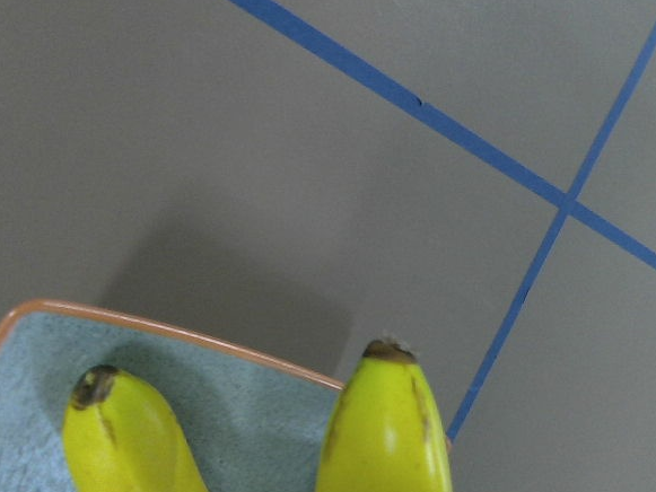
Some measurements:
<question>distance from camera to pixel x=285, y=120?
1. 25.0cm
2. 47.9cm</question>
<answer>1</answer>
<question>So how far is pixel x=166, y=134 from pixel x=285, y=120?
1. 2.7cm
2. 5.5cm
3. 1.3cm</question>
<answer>2</answer>
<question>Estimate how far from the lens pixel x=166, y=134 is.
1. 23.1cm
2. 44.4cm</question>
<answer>1</answer>
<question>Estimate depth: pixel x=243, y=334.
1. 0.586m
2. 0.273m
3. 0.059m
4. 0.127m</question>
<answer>2</answer>
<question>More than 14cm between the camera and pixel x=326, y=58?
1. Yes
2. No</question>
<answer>1</answer>
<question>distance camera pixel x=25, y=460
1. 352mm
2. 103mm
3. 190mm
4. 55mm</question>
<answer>3</answer>
